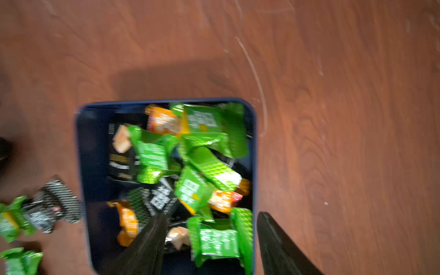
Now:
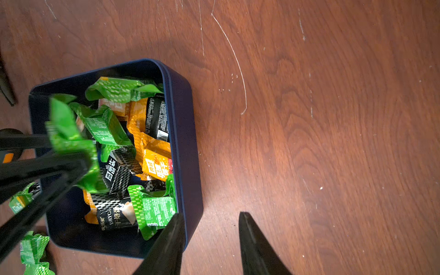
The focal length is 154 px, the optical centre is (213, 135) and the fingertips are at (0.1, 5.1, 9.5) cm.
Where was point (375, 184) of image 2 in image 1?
[368, 200]
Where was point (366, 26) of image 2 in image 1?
[373, 70]
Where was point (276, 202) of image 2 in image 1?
[287, 216]
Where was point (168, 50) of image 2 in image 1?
[190, 67]
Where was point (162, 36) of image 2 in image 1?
[184, 52]
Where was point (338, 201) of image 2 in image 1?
[338, 214]
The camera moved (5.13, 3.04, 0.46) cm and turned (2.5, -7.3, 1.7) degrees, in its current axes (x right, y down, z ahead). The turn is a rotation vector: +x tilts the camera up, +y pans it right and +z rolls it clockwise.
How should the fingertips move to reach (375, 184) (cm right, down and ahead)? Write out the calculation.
In image 1: (368, 200)
Lens distortion: small
Corrected for the turn = (368, 200) rotated by (-2.5, 7.3, -1.7) degrees = (420, 214)
Disparity in x = 420 − 375 = 45 px
Pixels from centre = 420 − 213 = 207 px
Depth = (focal length × move right − pixels from centre × move ahead) / disparity = (154 × 5.13 − 207 × 0.46) / 45 = (790.02 − 95.22) / 45 = 694.8 / 45 = 15.4 cm
Right of the camera ≈ 16.3 cm
Down from the camera ≈ 4.6 cm
Offset = (right, down, depth) − fingertips = (16.3, 4.6, 15.4) − (0.1, 5.1, 9.5) = (16.2, -0.5, 5.9) cm
If I closed now, would that point be between the fingertips? no
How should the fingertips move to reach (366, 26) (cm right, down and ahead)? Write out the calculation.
In image 1: (373, 70)
Lens distortion: small
Corrected for the turn = (373, 70) rotated by (-2.5, 7.3, -1.7) degrees = (414, 63)
Disparity in x = 414 − 366 = 48 px
Pixels from centre = 414 − 213 = 201 px
Depth = (focal length × move right − pixels from centre × move ahead) / disparity = (154 × 5.13 − 201 × 0.46) / 48 = (790.02 − 92.46) / 48 = 697.56 / 48 = 14.5 cm
Right of the camera ≈ 14.5 cm
Down from the camera ≈ -9.6 cm
Offset = (right, down, depth) − fingertips = (14.5, -9.6, 14.5) − (0.1, 5.1, 9.5) = (14.4, -14.7, 5.0) cm
If I closed now, would that point be between the fingertips? no
